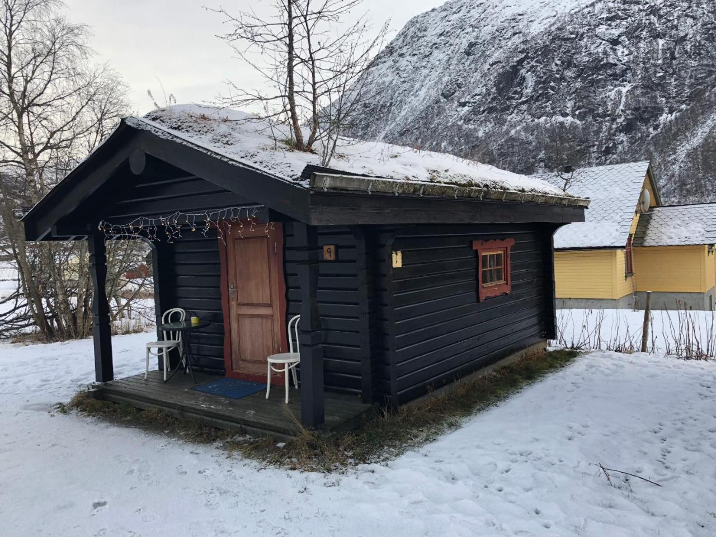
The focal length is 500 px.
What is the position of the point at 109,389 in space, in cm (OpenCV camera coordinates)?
(-283, 138, 564)

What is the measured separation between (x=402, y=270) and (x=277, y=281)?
1.38m

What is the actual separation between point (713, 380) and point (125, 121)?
7.15 meters

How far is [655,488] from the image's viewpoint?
3.44m

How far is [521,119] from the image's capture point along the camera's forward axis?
261 ft

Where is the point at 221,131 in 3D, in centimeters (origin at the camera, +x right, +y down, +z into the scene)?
(-120, -121, 436)

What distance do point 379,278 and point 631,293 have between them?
46.4 ft

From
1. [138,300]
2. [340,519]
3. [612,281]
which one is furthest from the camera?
[138,300]

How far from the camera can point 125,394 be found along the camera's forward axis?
18.0 ft

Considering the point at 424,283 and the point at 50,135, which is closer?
the point at 424,283

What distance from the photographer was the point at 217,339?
6.05 m

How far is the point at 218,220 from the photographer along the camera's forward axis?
553 cm

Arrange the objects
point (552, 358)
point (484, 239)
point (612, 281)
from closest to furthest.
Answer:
point (484, 239) < point (552, 358) < point (612, 281)

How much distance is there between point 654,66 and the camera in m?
77.8

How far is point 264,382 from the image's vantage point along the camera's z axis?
559 cm

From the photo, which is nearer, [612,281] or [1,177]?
[1,177]

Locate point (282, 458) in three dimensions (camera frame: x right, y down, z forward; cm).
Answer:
(-60, 150, 391)

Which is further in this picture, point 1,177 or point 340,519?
point 1,177

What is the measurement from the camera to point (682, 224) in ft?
54.2

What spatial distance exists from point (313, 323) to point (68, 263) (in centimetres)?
941

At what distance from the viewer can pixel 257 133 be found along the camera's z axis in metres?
4.70

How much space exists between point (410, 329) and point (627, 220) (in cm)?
1252

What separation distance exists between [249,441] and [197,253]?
272cm
